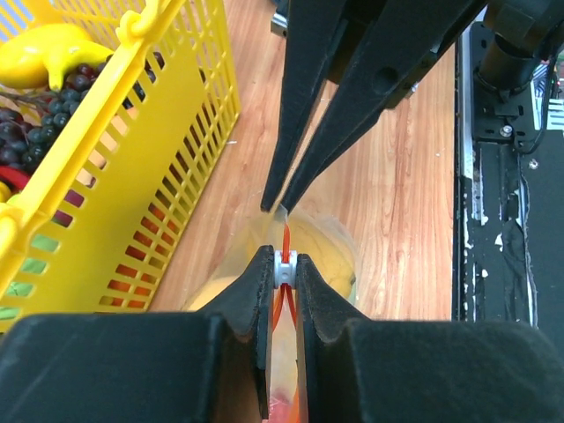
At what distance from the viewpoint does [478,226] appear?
0.39m

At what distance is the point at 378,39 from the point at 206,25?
0.26 meters

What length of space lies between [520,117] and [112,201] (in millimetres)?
472

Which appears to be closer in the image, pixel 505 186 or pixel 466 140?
pixel 505 186

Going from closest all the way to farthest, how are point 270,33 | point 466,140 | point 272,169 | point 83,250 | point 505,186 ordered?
1. point 272,169
2. point 83,250
3. point 505,186
4. point 466,140
5. point 270,33

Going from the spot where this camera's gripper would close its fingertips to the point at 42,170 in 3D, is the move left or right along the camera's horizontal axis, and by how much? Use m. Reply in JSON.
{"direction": "left", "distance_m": 0.141}

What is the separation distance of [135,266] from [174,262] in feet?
0.28

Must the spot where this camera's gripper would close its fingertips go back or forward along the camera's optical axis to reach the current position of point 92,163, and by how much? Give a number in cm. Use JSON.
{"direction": "forward", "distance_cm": 8.6}

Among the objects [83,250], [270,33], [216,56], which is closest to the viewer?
[83,250]

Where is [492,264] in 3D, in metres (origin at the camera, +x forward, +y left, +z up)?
(0.372, -0.223, -0.055)

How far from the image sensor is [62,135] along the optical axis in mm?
205

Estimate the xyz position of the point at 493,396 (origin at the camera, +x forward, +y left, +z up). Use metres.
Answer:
(0.030, -0.018, -0.016)

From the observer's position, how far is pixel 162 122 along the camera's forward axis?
303 mm

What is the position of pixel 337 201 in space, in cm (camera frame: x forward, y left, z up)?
(42.1, -6.1, 1.6)

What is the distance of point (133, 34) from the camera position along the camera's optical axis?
222 mm

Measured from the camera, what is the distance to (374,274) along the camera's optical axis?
384 mm

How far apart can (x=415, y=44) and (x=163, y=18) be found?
20.7cm

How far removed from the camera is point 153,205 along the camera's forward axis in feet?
1.11

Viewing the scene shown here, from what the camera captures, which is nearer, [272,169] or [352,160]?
[272,169]

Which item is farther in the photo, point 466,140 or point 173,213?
point 466,140

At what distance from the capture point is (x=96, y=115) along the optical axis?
0.704 ft

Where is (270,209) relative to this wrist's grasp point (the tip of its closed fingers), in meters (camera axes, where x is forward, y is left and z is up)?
(0.012, 0.007, 0.021)

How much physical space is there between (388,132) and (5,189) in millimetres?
438

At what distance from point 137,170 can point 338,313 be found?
256 mm

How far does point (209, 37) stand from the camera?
0.33 meters

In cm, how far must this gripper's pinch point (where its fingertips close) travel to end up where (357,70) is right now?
7.9

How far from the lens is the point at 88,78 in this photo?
0.39 meters
